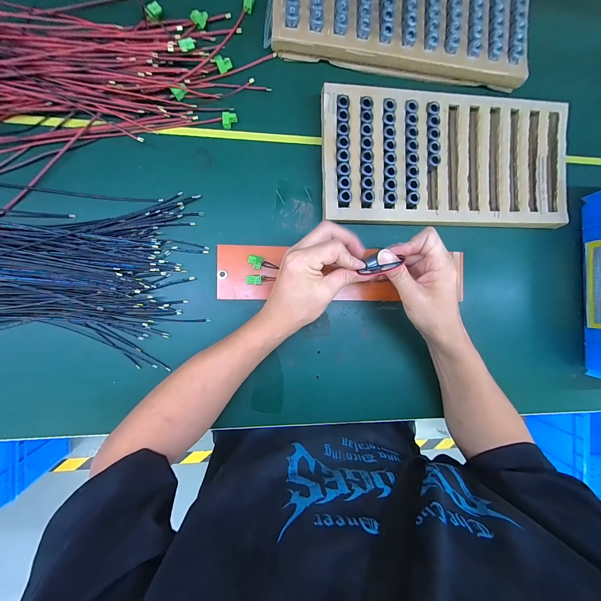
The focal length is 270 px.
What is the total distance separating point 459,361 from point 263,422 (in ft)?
0.868

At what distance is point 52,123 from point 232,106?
22.3 cm

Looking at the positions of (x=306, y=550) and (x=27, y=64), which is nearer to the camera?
(x=306, y=550)

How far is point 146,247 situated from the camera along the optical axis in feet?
1.153

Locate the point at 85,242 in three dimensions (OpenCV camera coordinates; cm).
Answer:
(-26.2, -7.1, 33.4)

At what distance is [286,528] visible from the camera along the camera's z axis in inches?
8.47

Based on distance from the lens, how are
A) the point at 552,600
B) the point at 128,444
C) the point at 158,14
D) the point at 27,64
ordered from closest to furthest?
1. the point at 552,600
2. the point at 128,444
3. the point at 27,64
4. the point at 158,14

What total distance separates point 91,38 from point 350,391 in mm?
565

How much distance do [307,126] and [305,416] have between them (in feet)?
1.342

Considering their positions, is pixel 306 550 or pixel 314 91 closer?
pixel 306 550

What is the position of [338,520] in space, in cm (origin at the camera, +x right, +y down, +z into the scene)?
(3.0, 17.7, 22.0)

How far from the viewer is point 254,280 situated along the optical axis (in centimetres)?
35.2

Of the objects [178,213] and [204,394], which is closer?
[204,394]

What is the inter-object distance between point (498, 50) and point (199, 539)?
0.655 metres

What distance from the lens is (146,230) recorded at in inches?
13.91

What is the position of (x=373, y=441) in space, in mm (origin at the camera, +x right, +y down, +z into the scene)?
(96, 185, 359)

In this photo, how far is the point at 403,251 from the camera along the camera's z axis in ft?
1.012

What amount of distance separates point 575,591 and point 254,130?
21.22 inches

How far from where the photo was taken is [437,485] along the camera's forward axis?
26.2 centimetres

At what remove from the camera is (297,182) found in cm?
38.1

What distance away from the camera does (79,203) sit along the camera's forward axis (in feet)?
1.136

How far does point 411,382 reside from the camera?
398 mm

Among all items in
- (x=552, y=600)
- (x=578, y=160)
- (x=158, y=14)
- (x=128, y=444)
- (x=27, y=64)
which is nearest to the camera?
(x=552, y=600)
